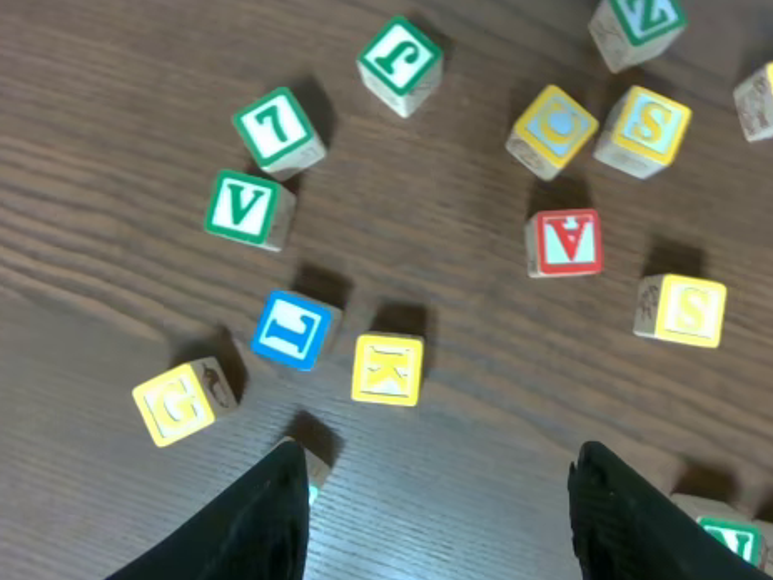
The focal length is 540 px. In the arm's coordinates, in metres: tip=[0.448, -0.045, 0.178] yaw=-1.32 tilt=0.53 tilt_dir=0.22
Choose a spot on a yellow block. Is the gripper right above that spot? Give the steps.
Yellow block: at (388, 366)
Where the gripper would land: (425, 378)
Gap right in the image ≈ -0.017 m
Gap up in the image ≈ 0.005 m
Image right, in the arm's axes = (cos(yaw), sin(yaw)) = (cos(-1.32), sin(-1.32)) = (0.248, -0.969)
Image up, in the arm's axes = (-sin(yaw), cos(yaw)) = (0.969, 0.248)
Move = gap right · image right + gap up · image up = -0.017 · (0.248, -0.969) + 0.005 · (0.969, 0.248) = (0.001, 0.018) m
Goal = tip + move = (0.448, -0.045) + (0.001, 0.018) = (0.449, -0.027) m
Distance to move = √(0.001² + 0.018²) = 0.018 m
Lined up (within 0.02 m)? 0.018 < 0.02, so yes
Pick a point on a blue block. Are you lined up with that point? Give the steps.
Blue block: at (294, 320)
Where the gripper would land: (425, 378)
Gap right in the image ≈ -0.060 m
Gap up in the image ≈ 0.026 m
Image right, in the arm's axes = (cos(yaw), sin(yaw)) = (cos(-1.32), sin(-1.32)) = (0.248, -0.969)
Image up, in the arm's axes = (-sin(yaw), cos(yaw)) = (0.969, 0.248)
Move = gap right · image right + gap up · image up = -0.060 · (0.248, -0.969) + 0.026 · (0.969, 0.248) = (0.010, 0.065) m
Goal = tip + move = (0.448, -0.045) + (0.010, 0.065) = (0.458, 0.020) m
Distance to move = √(0.010² + 0.065²) = 0.066 m
Lined up (within 0.02 m)? 0.066 ≥ 0.02, so no
